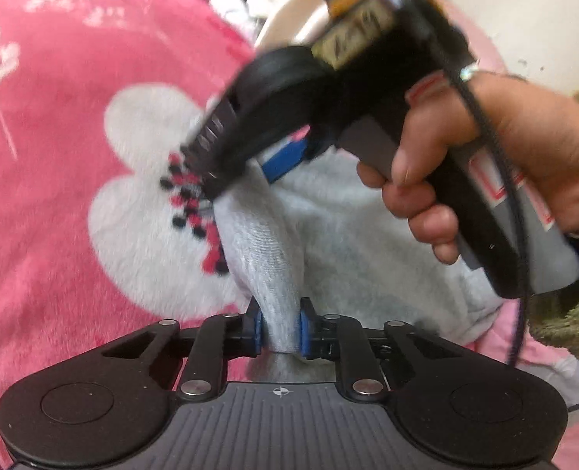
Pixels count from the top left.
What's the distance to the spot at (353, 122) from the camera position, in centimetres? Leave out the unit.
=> 11.0
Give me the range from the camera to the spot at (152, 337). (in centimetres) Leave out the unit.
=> 8.3
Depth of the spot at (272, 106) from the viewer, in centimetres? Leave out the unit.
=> 8.3
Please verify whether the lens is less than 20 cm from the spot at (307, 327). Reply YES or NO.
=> YES
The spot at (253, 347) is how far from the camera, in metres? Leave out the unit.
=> 0.097
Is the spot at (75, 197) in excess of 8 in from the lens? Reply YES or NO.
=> NO
